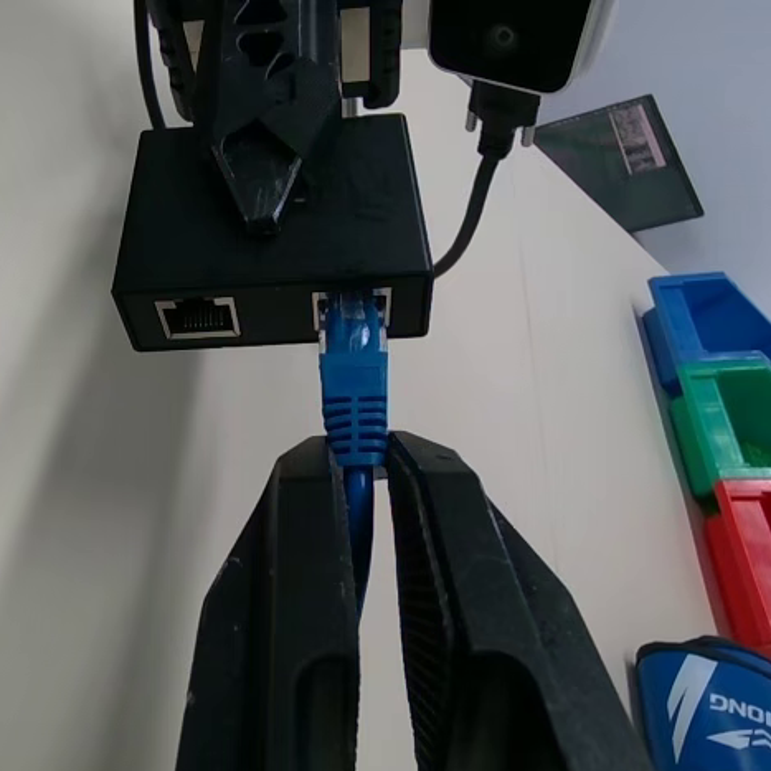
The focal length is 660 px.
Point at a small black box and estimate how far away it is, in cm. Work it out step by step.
Position in the image: (197, 284)
Edge pixels: (123, 241), (423, 224)
Apparent span = √((423 - 123)² + (241 - 224)²) = 300 px
Actual span ≈ 5.4 cm
Depth = focal length × actual span / apparent span = 660 × 5.4 / 300 = 11.9 cm
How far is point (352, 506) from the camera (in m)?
0.10
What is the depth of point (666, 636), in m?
0.39
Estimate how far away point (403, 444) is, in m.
0.09
